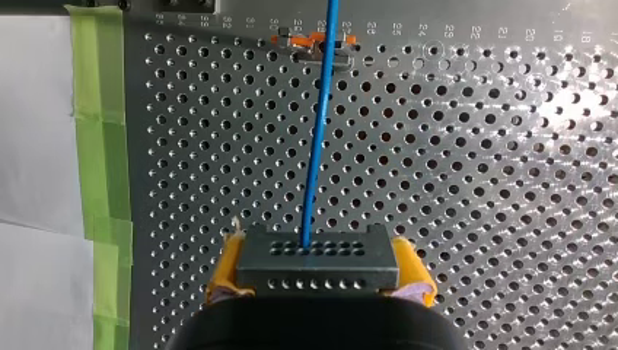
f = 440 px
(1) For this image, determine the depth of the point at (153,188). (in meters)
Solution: 0.413m
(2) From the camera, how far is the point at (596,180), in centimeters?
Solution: 35.0cm
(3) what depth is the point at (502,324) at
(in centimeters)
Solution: 39.0cm
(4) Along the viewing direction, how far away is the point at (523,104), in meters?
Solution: 0.346m
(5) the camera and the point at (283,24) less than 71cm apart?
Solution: yes
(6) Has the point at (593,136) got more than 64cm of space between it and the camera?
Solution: no
